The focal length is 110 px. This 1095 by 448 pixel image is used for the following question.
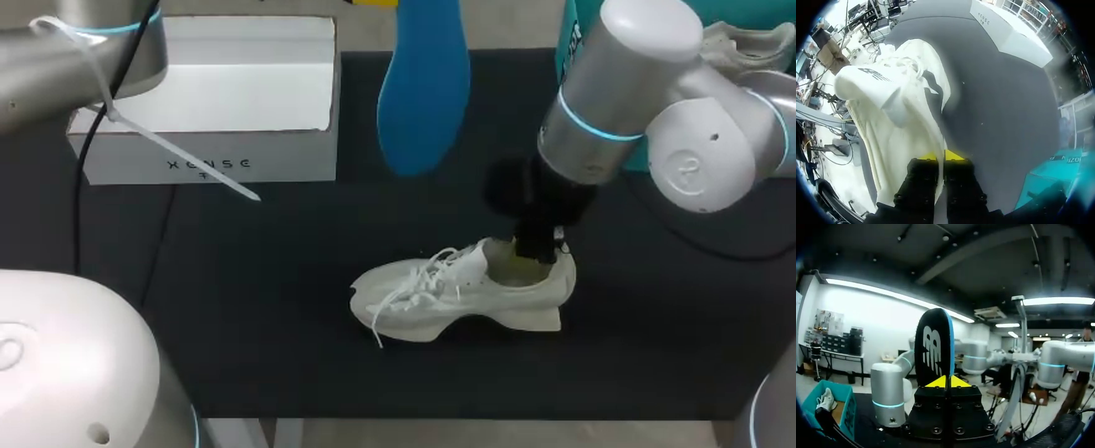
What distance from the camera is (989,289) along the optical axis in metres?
3.17

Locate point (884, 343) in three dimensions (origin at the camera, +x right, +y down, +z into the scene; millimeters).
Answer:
(-1764, 205, 2719)

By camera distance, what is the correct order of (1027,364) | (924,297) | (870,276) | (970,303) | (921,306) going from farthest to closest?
1. (970,303)
2. (921,306)
3. (924,297)
4. (870,276)
5. (1027,364)

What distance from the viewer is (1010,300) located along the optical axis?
3414mm

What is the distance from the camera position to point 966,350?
52.7 cm

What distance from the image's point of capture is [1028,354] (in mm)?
629

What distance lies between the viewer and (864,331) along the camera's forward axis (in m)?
2.32

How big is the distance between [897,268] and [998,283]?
3.12 m

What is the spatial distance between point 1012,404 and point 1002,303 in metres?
3.41

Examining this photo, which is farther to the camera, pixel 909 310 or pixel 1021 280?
pixel 909 310

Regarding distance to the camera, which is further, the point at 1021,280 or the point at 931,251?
the point at 1021,280

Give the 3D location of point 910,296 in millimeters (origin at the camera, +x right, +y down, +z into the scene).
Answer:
(-989, -1089, 2671)

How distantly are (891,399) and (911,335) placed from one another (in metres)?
3.21

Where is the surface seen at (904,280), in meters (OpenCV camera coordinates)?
(-1.238, -1.636, 2.685)

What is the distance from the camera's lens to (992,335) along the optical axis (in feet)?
18.21

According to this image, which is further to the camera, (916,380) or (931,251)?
(916,380)

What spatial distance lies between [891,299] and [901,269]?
3.244 feet

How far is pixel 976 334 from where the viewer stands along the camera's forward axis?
509.4 centimetres

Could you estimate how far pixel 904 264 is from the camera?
232.4 cm

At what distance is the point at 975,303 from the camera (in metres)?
4.25

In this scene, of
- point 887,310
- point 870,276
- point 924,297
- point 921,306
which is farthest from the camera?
point 921,306

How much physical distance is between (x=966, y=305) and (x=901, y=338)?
9.284ft

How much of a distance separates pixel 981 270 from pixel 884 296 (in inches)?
115.67
